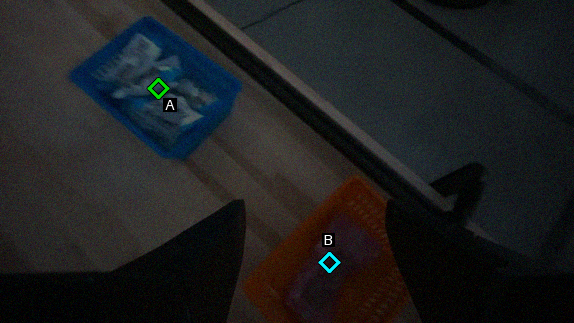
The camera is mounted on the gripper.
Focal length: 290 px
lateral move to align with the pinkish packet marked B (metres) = 0.03 right
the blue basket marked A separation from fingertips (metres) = 0.28
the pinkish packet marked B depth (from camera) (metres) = 0.31
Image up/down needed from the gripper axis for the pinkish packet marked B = down
